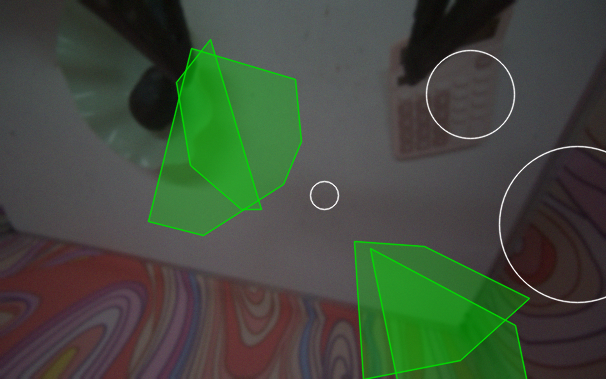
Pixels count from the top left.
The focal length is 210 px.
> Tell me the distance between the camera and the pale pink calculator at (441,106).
275 millimetres.
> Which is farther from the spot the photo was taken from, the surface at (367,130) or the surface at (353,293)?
The surface at (353,293).
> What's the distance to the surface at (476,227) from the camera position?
346 millimetres.
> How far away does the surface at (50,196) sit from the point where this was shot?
496 millimetres.
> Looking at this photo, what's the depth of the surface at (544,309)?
331 millimetres.
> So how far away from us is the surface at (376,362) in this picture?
398 millimetres.
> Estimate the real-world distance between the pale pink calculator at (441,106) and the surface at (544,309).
344 millimetres.
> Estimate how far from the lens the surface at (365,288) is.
433 millimetres.
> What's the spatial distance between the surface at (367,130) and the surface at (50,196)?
715 millimetres.
